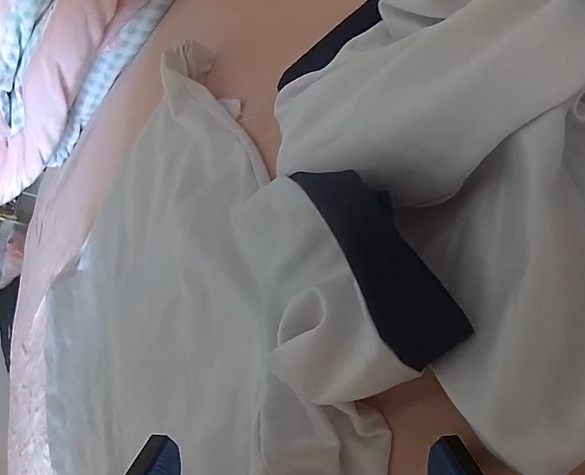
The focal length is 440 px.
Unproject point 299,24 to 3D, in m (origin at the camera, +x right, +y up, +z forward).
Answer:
(0.004, 0.148, 0.278)

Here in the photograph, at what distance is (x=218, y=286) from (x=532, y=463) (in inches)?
6.15

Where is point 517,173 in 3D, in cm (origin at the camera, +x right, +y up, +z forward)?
(4.8, 1.6, 8.7)

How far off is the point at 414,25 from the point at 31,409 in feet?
2.77

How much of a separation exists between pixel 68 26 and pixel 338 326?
71.3 cm

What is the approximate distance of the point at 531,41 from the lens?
0.264 ft

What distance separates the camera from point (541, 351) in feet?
0.26

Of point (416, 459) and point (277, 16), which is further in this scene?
point (277, 16)

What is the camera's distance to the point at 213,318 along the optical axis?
197mm

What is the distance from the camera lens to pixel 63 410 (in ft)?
1.16

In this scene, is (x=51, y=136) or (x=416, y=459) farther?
(x=51, y=136)

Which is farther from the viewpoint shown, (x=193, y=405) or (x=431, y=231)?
(x=193, y=405)

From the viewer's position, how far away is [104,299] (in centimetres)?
34.0

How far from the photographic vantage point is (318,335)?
0.12 metres

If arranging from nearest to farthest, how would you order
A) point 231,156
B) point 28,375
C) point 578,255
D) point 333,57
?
point 578,255, point 333,57, point 231,156, point 28,375

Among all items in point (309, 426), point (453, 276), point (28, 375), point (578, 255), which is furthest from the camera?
point (28, 375)

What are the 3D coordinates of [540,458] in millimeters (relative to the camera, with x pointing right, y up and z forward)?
(53, -45, 74)

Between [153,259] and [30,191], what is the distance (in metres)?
2.89

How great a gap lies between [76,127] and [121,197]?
26.62 inches

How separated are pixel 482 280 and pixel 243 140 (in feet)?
0.65

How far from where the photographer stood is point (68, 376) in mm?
367

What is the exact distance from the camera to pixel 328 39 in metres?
0.17

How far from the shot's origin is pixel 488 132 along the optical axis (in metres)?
0.09
